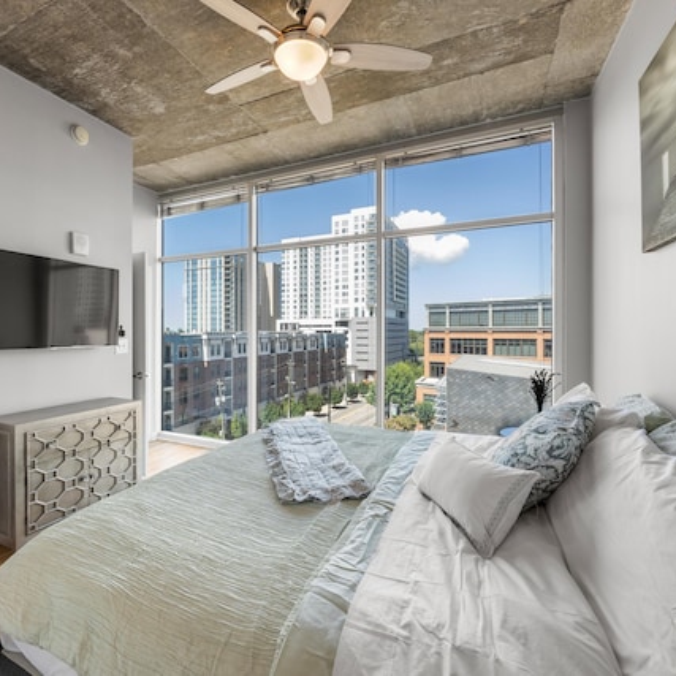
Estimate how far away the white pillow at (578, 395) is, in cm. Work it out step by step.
Edges: (552, 404), (598, 399)
Physical size ≈ 19.8 cm
Apparent size = √((598 - 552)² + (404 - 399)²) = 46 px
Focal length ≈ 400 px
Depth = focal length · physical size / apparent size = 400 · 19.8 / 46 = 172.2 cm
